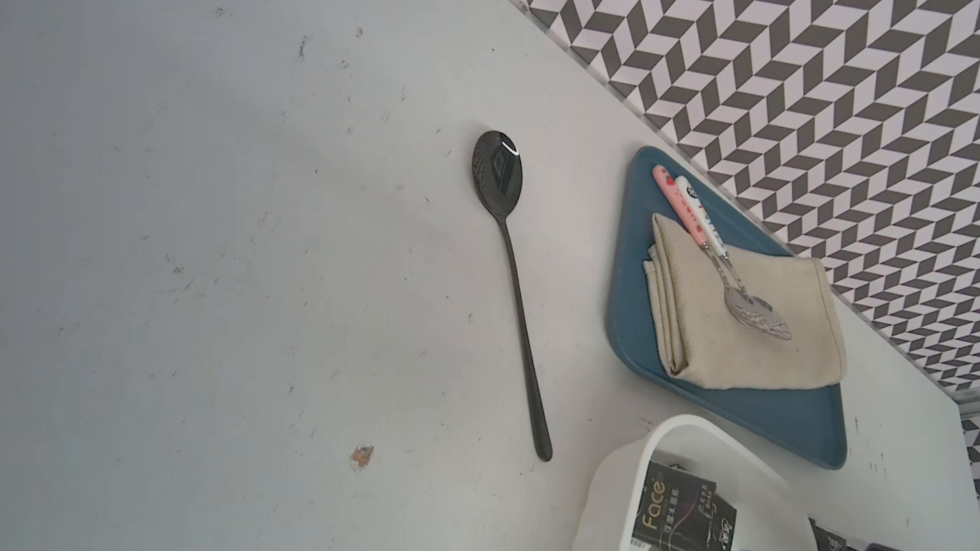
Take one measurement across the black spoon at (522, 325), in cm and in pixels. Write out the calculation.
Real span ≈ 21.6 cm
Edge pixels: (490, 132), (545, 460)
Apparent span = √((545 - 490)² + (460 - 132)²) = 333 px
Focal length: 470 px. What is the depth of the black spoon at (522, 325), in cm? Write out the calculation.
Distance = focal length · real span / apparent span = 470 · 21.6 / 333 = 30.5 cm
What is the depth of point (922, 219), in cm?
53.3
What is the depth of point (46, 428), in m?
0.179
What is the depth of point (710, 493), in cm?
30.0
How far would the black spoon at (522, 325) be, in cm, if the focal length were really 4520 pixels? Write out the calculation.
Distance = focal length · real span / apparent span = 4520 · 21.6 / 333 = 293.2 cm
